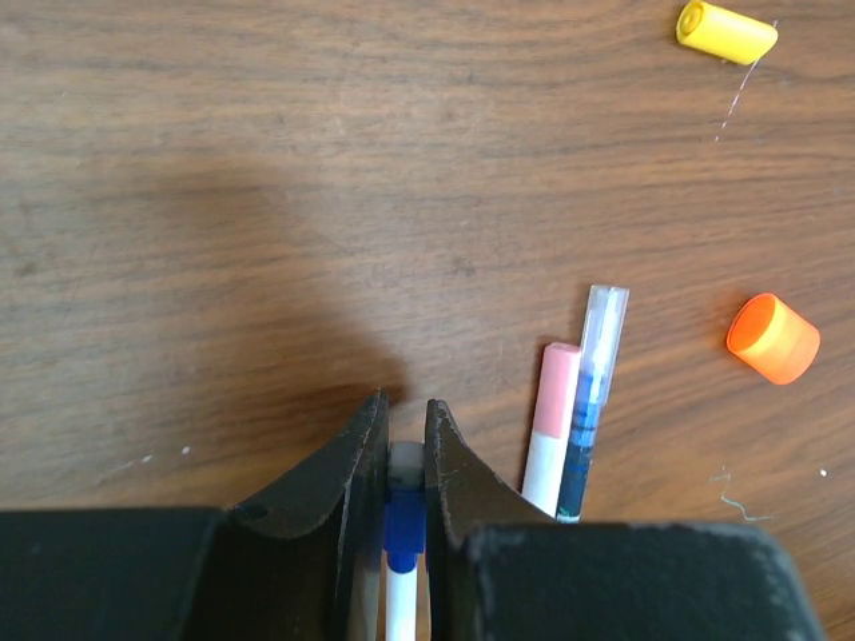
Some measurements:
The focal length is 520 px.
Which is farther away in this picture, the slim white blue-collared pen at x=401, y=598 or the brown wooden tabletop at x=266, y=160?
the slim white blue-collared pen
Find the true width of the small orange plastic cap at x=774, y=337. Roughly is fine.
4 cm
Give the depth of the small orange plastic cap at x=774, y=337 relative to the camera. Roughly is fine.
19 cm
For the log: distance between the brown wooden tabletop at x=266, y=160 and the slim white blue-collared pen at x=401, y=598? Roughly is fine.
13 cm
